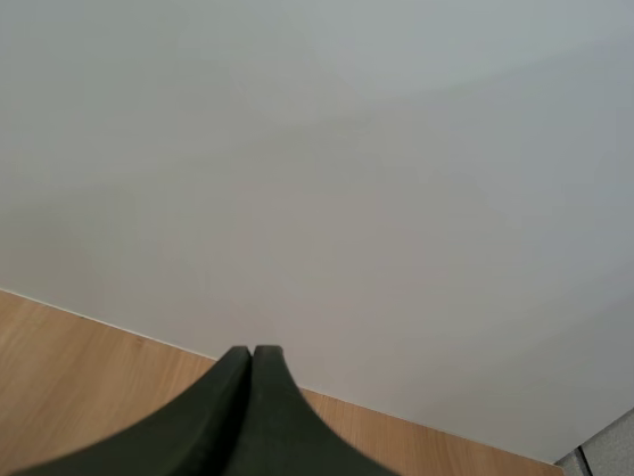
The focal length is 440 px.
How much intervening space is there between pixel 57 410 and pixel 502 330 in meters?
0.433

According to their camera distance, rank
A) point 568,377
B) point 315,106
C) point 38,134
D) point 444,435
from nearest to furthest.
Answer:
point 315,106
point 38,134
point 568,377
point 444,435

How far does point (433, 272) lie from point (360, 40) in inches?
8.20

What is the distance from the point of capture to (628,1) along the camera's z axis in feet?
0.886

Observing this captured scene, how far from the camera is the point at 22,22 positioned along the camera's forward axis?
0.304 metres

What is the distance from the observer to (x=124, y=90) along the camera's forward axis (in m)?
0.328

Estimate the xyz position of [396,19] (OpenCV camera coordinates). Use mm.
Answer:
(51, -140, 285)

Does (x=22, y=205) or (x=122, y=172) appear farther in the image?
(x=22, y=205)

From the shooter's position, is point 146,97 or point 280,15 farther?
point 146,97

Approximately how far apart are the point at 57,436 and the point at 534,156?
46.7 cm

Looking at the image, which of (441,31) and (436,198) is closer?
(441,31)

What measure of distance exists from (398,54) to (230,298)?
10.89 inches

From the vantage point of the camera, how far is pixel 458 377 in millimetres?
480

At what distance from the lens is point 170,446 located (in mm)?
60

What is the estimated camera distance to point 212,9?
290 mm

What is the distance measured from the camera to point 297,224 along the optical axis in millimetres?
383

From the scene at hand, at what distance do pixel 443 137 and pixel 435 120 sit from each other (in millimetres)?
15

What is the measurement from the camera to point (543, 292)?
1.315 ft

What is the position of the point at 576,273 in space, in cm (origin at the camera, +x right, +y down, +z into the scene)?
(22.5, 3.1, 38.6)

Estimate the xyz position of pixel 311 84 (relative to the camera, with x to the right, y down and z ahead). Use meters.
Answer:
(-0.004, -0.108, 0.313)

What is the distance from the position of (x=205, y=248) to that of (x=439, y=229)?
0.211 m

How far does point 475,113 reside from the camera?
1.032ft

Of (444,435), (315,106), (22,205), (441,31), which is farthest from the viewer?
(444,435)
